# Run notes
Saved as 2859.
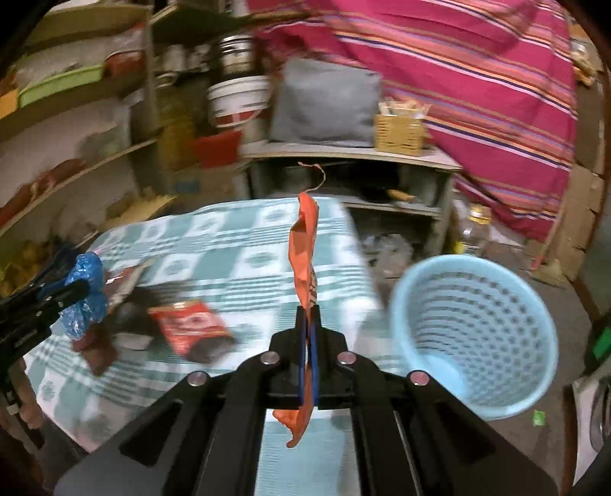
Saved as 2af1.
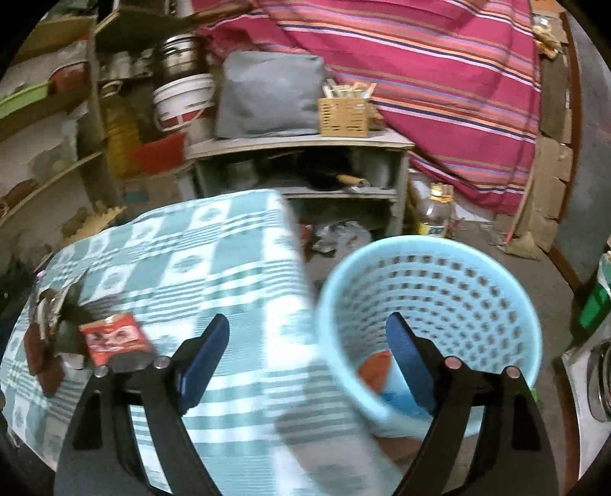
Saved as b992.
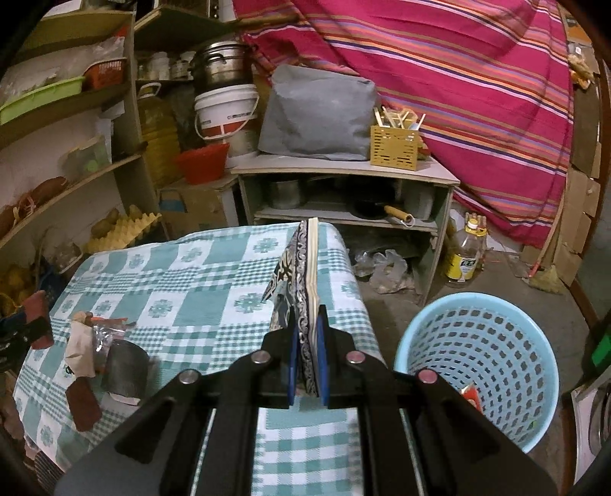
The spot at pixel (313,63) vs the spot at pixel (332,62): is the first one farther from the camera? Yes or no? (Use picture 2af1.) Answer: no
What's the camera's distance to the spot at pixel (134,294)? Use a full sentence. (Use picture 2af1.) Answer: The distance between the lens and the spot at pixel (134,294) is 0.272 meters.
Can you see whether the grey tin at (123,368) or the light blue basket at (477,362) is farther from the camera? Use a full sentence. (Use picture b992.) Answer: Of the grey tin at (123,368) and the light blue basket at (477,362), the camera is farther from the light blue basket.
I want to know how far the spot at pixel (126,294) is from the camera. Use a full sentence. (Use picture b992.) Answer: The range from the camera to the spot at pixel (126,294) is 0.357 meters.
